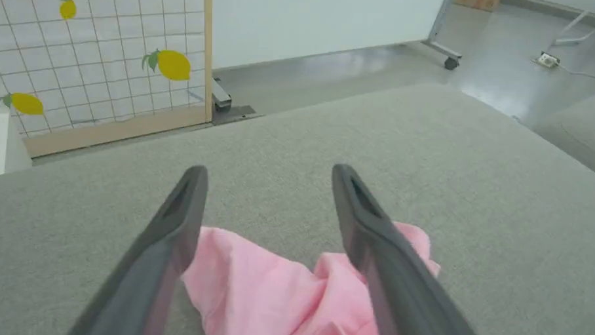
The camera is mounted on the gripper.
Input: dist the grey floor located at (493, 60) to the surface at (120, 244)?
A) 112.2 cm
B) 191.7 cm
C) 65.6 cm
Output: B
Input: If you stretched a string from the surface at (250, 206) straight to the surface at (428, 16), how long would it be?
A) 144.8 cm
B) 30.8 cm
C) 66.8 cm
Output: A
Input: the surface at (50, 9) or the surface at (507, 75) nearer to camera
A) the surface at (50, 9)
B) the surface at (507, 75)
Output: A
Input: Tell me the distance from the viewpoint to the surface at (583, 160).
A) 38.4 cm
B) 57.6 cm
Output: B
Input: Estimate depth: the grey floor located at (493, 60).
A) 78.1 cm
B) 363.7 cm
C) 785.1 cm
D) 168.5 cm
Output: D
